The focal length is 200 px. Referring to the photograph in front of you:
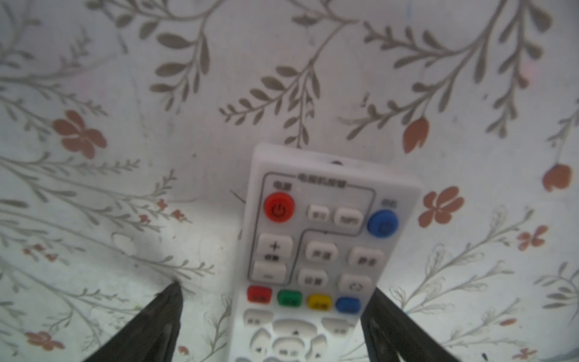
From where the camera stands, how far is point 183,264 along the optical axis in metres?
0.09

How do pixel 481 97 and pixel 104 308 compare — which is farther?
pixel 104 308

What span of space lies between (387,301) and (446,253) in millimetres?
35

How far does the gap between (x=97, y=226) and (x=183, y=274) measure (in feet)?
0.13

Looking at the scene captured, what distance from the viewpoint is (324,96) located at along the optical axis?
6.1 centimetres

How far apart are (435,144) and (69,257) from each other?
15.0 centimetres

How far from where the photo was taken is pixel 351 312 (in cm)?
7.5

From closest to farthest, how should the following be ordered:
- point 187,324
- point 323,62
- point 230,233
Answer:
point 323,62 < point 230,233 < point 187,324

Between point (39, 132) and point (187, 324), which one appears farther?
point (187, 324)

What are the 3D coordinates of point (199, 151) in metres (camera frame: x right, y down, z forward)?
(-0.025, -0.009, 0.069)

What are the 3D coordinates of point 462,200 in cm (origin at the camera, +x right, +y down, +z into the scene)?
(7.2, 0.8, 7.6)

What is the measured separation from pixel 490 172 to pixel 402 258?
0.144 feet

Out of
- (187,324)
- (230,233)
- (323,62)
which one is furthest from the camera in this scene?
(187,324)

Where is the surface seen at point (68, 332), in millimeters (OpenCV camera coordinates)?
(-111, 79, 111)

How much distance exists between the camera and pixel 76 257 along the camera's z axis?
88mm

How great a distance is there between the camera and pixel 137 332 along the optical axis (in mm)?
65

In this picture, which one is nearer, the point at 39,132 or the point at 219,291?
the point at 39,132

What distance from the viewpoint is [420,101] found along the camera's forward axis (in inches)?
2.44

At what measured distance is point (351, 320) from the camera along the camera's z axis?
7.8cm

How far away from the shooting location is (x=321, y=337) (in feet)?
0.27

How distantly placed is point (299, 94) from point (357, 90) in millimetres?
17

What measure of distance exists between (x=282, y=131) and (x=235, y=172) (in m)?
0.02

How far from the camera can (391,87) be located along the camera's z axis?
0.198ft
